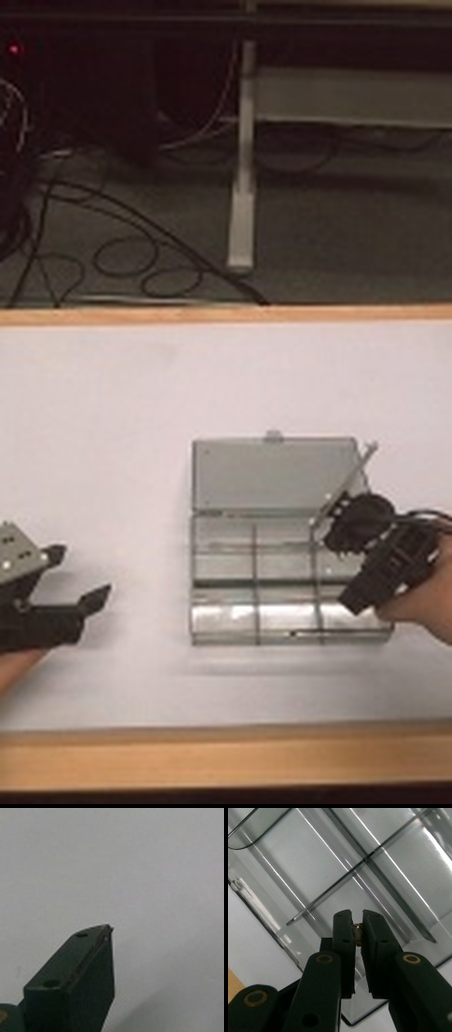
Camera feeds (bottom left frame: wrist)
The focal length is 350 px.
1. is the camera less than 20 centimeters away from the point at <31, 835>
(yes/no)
Yes.
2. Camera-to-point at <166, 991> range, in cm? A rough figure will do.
11 centimeters.
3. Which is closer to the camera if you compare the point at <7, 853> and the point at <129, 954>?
The point at <129, 954>.
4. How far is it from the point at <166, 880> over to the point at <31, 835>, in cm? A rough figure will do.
6 centimeters.
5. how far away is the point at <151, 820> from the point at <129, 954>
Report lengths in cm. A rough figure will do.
7 centimeters.
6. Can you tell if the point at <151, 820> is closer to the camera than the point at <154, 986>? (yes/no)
No.
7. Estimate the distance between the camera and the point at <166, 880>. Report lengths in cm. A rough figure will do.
14 centimeters.
